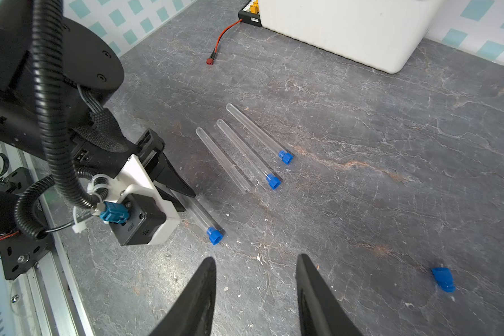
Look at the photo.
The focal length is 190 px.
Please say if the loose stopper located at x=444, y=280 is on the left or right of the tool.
Right.
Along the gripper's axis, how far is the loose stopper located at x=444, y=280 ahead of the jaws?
0.074 m.
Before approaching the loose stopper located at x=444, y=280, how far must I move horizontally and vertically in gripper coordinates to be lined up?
Right by 0.211 m; down by 0.114 m.
